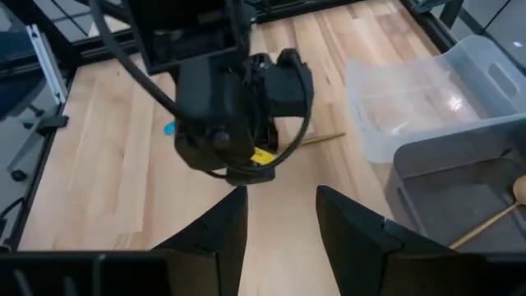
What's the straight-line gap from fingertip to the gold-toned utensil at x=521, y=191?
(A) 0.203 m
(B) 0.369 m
B
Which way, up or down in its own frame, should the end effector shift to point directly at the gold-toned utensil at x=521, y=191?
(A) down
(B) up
A
